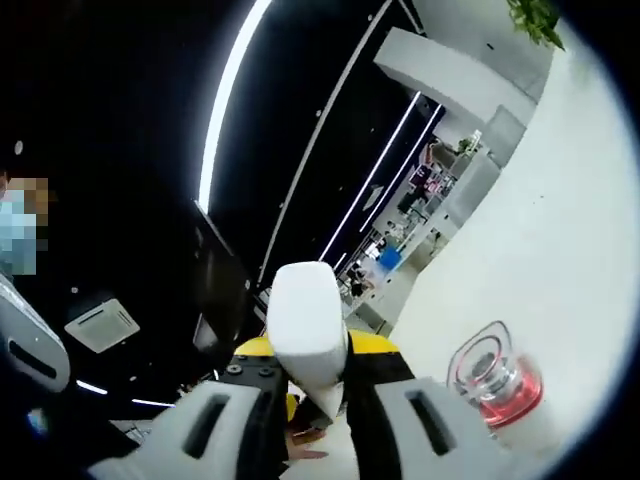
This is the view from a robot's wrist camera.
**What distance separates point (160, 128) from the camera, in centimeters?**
Maybe 124.5 centimeters.

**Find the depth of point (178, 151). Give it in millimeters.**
Roughly 1511 millimeters.

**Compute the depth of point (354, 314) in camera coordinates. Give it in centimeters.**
It's 371.4 centimeters away.

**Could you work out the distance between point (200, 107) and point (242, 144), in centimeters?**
roughly 74.2 centimeters

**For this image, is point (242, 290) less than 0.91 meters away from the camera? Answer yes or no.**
Yes

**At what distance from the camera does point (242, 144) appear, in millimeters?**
Looks like 2084 millimeters.

